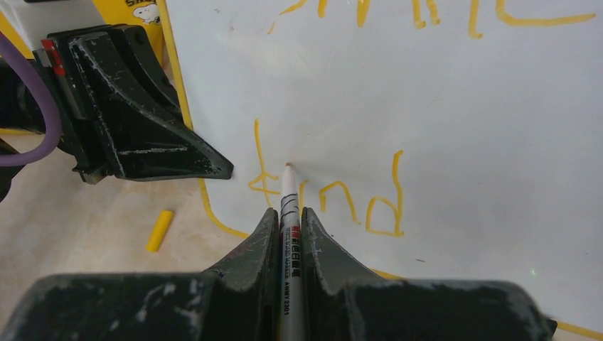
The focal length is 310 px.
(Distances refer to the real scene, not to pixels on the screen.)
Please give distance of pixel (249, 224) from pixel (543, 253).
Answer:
19.8 cm.
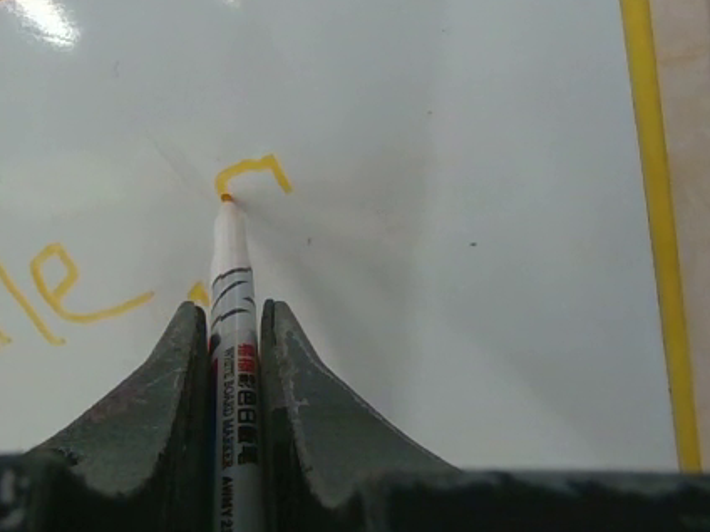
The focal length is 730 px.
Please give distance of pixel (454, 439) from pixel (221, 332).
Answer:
13.5 cm.
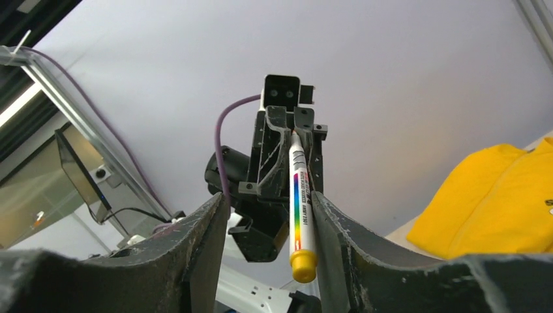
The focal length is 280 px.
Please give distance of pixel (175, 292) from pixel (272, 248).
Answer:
32.1 cm.
